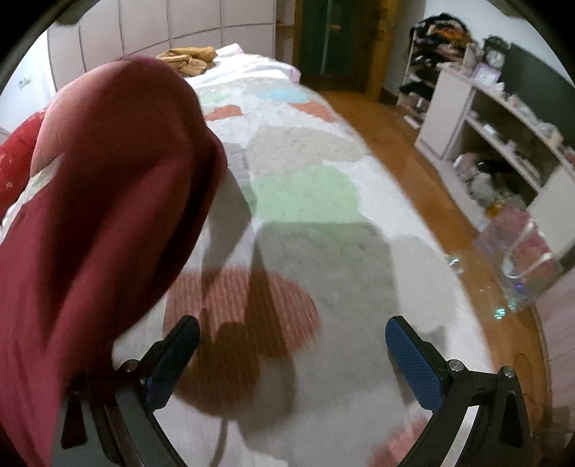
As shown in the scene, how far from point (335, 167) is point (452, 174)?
1310 mm

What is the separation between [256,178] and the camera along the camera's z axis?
186 mm

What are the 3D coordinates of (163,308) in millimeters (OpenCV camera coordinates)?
(-78, 34, 122)

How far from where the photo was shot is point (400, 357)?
9.0cm

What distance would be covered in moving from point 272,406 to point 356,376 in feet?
0.160

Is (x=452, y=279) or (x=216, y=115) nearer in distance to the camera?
(x=452, y=279)

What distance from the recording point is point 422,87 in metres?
1.230

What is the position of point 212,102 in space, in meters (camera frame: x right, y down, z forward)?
(-0.130, -0.258, 0.302)

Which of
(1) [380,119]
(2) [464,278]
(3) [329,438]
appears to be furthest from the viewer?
(1) [380,119]

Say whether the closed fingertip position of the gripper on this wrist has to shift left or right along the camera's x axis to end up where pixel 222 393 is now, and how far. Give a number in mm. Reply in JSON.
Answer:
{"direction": "left", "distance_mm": 36}

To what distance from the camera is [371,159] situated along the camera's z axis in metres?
0.221

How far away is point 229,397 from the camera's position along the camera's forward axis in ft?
0.321

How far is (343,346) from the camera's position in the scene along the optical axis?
0.383ft

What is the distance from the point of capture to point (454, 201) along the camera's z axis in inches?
40.51

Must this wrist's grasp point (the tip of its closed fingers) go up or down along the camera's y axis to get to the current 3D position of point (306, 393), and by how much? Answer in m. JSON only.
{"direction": "down", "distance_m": 0.038}

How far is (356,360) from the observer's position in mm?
112

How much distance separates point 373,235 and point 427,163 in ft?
4.928

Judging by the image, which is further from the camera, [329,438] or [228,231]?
[228,231]

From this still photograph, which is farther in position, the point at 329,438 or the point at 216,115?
the point at 216,115

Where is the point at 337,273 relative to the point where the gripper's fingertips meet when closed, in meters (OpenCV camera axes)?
(0.031, -0.024, 0.013)

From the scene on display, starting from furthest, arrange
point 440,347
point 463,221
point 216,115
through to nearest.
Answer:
point 463,221, point 216,115, point 440,347

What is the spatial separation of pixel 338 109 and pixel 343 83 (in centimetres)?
118.2

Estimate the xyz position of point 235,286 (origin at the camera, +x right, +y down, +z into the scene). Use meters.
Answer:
(-0.032, 0.020, 0.132)

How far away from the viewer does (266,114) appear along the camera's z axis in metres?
0.267

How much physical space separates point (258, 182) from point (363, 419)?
190mm

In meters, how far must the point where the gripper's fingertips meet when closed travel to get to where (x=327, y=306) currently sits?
0.023

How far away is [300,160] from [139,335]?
0.661ft
